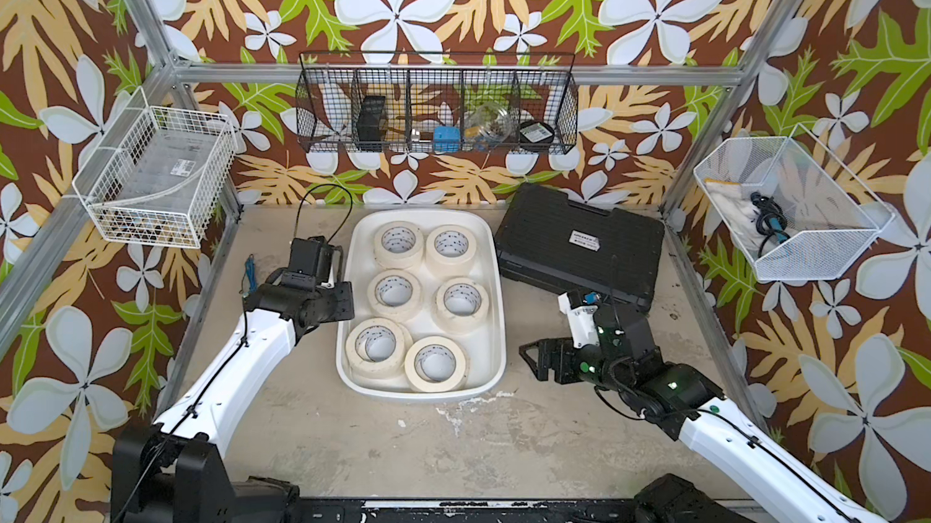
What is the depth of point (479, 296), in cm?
97.2
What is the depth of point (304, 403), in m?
0.895
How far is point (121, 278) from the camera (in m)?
0.811
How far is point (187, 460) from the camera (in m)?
0.405
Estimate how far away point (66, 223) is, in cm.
64.4
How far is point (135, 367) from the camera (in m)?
0.852
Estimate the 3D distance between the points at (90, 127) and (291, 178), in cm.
50.8
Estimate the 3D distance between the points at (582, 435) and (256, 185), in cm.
99.8
